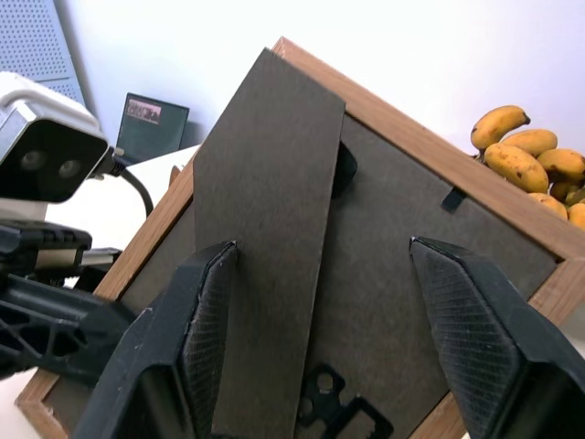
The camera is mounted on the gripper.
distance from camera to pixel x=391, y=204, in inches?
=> roughly 4.4 in
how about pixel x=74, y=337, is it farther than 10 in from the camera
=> no
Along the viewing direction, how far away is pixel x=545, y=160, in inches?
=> roughly 18.1 in
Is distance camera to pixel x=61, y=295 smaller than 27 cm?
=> yes
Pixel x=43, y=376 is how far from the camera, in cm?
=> roughly 13.4 cm
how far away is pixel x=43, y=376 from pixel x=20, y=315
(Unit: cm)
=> roughly 3.2 cm
